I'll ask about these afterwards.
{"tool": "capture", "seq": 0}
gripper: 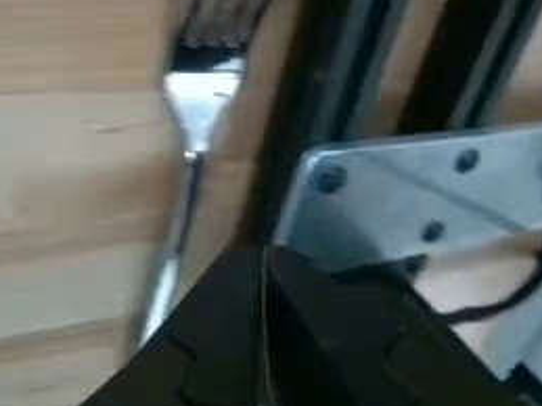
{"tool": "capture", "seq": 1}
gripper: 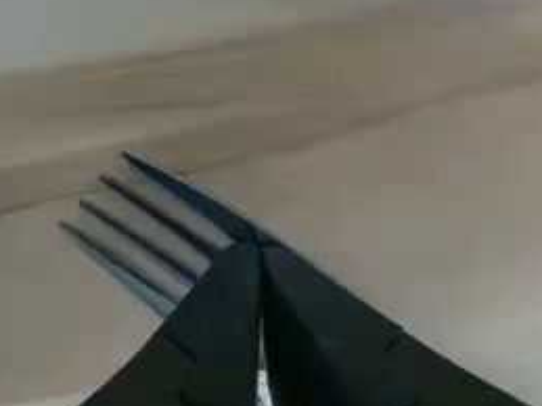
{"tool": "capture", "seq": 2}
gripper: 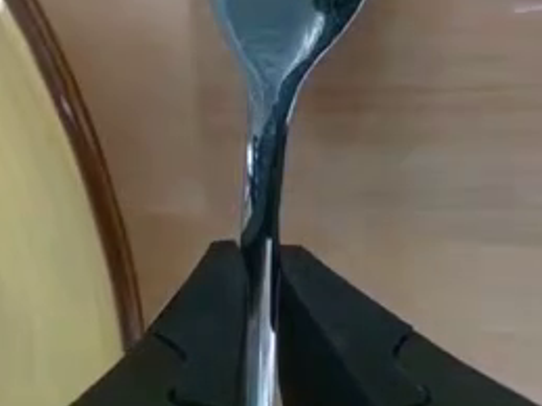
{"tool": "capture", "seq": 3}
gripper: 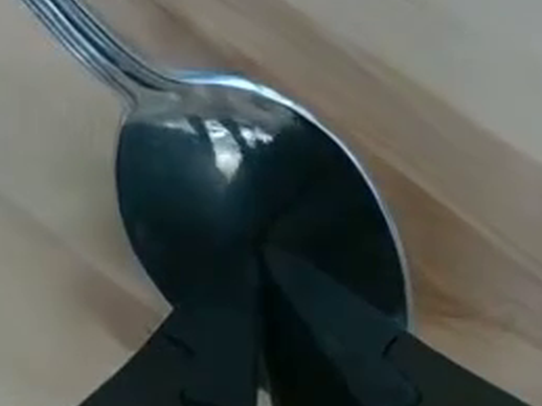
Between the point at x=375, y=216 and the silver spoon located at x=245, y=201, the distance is 2.2 cm.
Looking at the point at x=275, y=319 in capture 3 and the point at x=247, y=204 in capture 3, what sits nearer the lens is the point at x=275, y=319 in capture 3.
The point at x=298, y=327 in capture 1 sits 8.4 cm from the camera.
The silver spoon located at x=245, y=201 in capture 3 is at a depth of 11.6 cm.
